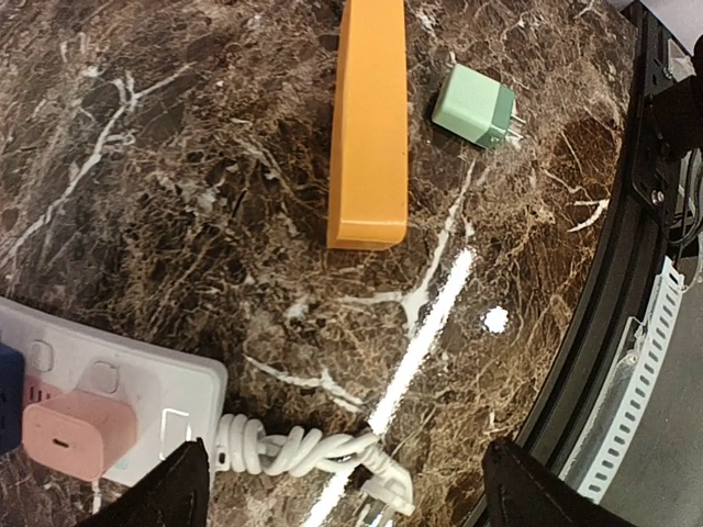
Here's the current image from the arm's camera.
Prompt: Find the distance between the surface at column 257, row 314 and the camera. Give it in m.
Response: ~0.202m

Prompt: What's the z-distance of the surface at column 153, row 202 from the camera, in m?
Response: ~0.199m

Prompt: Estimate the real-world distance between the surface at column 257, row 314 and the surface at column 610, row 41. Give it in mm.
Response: ~416mm

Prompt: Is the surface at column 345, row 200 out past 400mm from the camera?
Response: No

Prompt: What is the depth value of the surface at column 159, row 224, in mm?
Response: ~199mm

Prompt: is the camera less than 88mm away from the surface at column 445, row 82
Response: No

